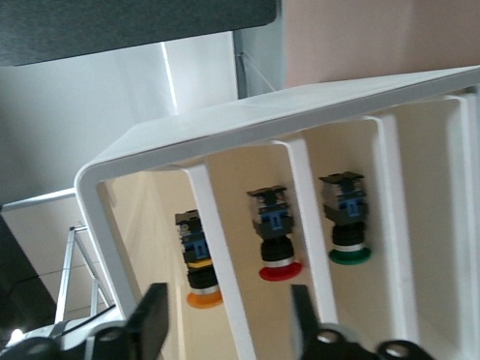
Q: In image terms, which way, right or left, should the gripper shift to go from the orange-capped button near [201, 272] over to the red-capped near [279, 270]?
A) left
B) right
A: B
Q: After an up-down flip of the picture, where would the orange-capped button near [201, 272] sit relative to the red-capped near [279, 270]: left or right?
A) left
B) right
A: A
